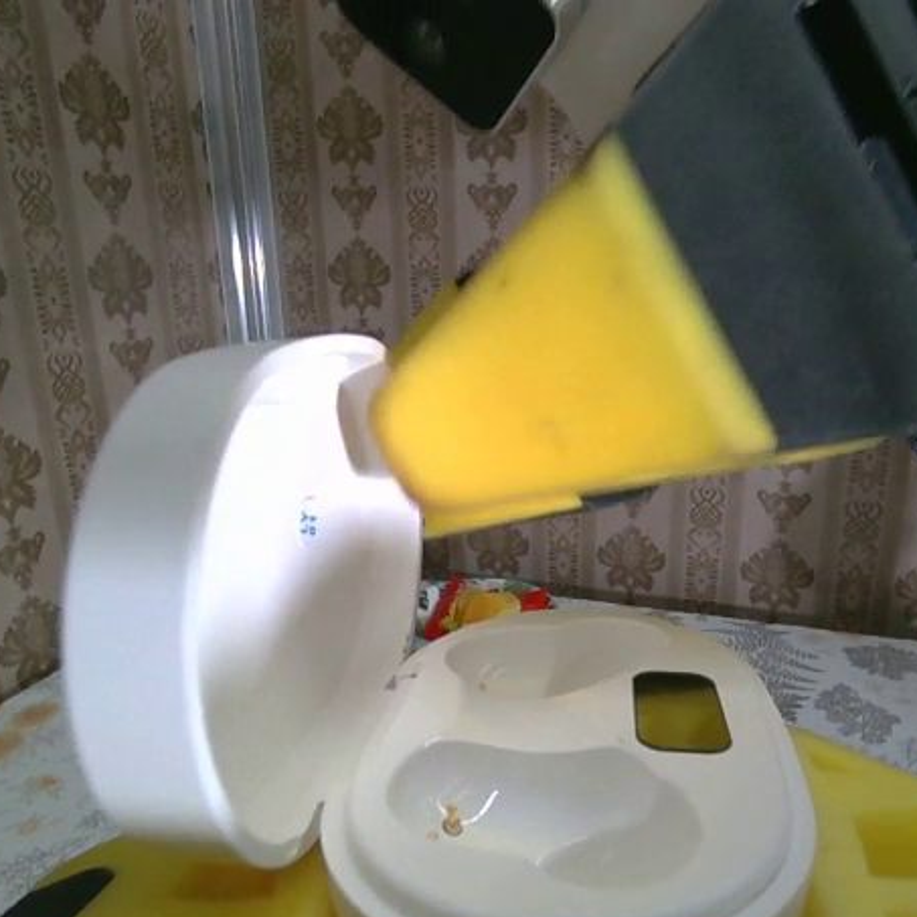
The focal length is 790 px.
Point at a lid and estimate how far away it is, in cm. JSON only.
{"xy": [205, 505], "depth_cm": 4.5}
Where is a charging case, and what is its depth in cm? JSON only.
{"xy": [480, 790], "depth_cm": 6.4}
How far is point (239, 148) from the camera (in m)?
0.756
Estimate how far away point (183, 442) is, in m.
0.047
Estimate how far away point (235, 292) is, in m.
0.791
